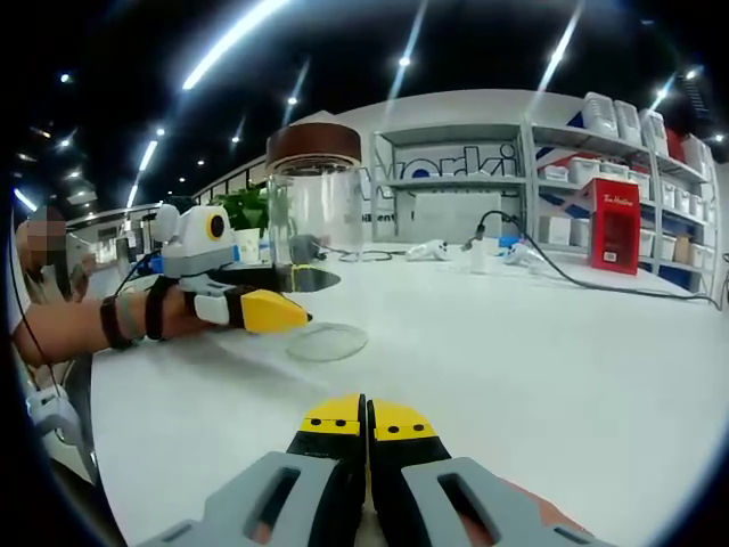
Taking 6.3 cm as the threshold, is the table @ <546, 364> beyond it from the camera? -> yes
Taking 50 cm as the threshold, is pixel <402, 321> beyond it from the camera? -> no
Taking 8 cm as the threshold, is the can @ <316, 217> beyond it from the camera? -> yes
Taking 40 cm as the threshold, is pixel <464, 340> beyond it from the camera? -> no
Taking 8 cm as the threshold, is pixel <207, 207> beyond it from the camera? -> yes
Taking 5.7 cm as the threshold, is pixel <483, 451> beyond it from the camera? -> yes
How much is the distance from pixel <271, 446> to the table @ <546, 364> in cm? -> ~19.4 cm
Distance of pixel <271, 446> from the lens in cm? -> ~9.4 cm
